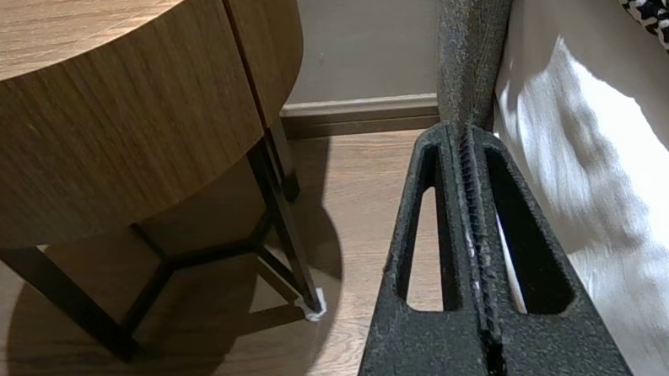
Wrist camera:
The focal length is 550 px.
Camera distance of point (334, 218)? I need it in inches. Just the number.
37.4
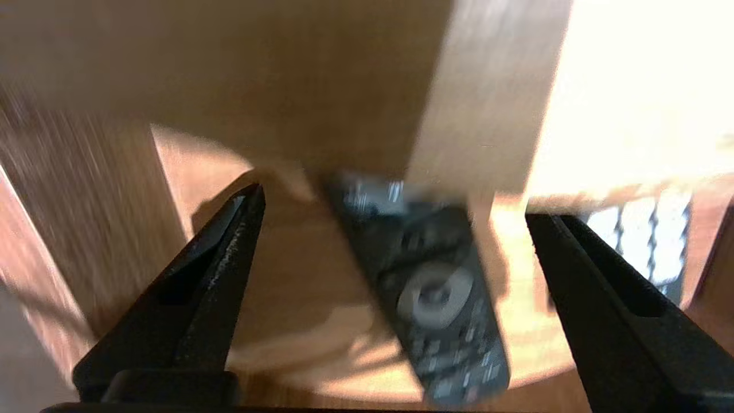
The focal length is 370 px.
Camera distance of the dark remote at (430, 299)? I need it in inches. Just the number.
6.3
